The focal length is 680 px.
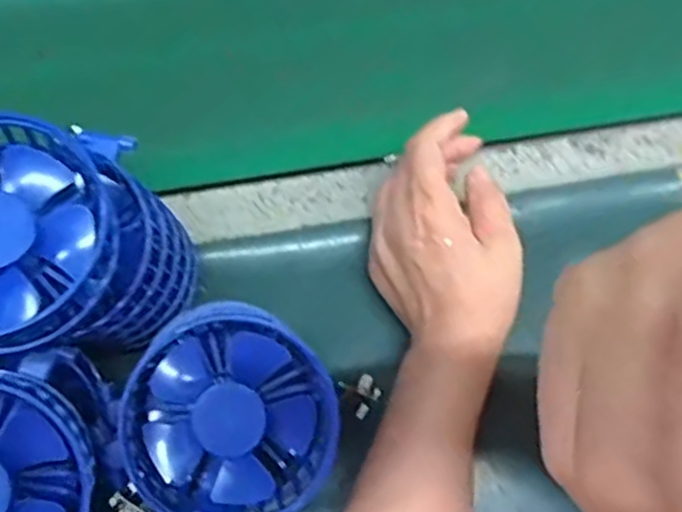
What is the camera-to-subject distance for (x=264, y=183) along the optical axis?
446 millimetres

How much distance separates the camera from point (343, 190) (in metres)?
0.45

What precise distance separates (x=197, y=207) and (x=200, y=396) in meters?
0.18

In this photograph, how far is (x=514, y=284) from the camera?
0.38 meters

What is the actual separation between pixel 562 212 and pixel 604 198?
30 millimetres

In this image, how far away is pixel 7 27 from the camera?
49.5cm

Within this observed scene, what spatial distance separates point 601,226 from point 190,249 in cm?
26.1

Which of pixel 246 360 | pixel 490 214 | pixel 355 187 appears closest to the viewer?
pixel 246 360

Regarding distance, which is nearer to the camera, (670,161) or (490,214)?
(490,214)

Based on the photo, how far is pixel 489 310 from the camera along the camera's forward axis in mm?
379

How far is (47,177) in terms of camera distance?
27.8cm

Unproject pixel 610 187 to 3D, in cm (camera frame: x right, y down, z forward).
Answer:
(17.1, -4.4, 46.0)

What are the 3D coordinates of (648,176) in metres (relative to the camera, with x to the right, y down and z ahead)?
(0.196, -0.052, 0.464)

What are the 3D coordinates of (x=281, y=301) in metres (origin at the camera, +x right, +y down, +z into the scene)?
(-0.038, 0.028, 0.419)

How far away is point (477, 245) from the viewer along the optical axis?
0.38 meters

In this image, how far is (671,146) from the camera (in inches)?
18.54

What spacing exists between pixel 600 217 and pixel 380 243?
15.2 cm

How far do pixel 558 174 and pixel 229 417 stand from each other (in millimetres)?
280

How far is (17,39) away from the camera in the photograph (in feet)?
1.63

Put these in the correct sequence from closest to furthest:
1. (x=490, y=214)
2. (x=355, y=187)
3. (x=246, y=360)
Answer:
1. (x=246, y=360)
2. (x=490, y=214)
3. (x=355, y=187)

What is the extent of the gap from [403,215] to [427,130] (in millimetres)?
55

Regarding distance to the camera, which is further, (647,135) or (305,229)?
(647,135)

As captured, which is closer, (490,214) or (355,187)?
(490,214)
